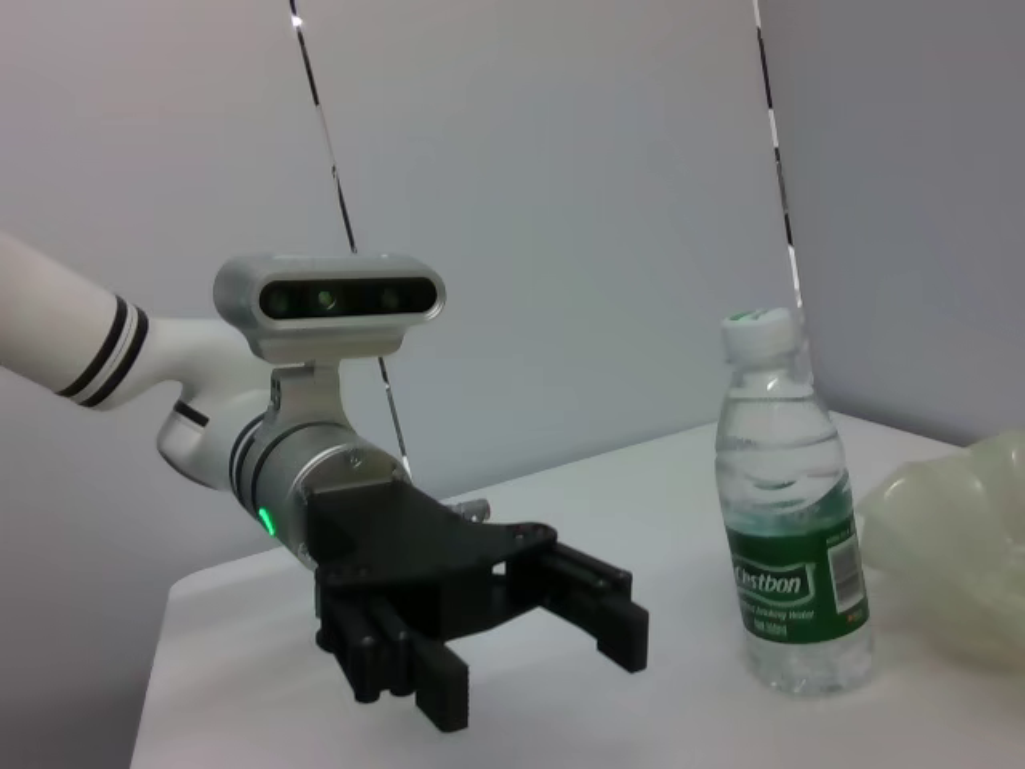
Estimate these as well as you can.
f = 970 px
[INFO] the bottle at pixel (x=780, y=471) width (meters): 0.06
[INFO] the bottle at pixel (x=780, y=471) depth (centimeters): 43
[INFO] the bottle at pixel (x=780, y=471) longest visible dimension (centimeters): 18
